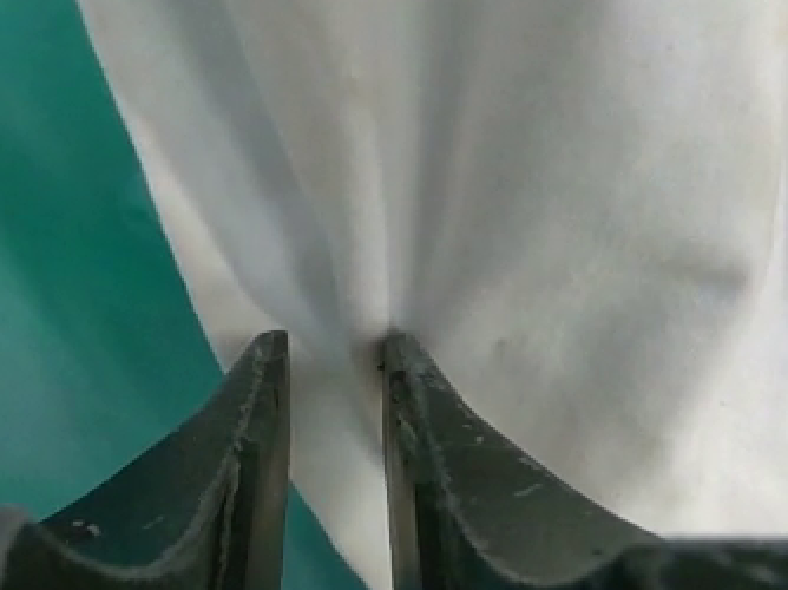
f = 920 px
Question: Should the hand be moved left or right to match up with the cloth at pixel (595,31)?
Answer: Right.

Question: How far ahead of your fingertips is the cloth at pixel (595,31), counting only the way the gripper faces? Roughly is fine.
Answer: 2 centimetres.

